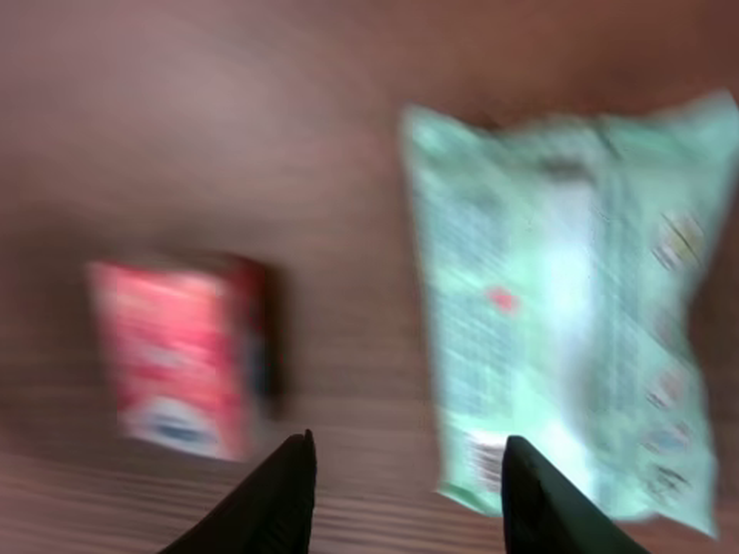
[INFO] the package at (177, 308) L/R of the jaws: Left.
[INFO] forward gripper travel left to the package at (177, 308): 8.5 cm.
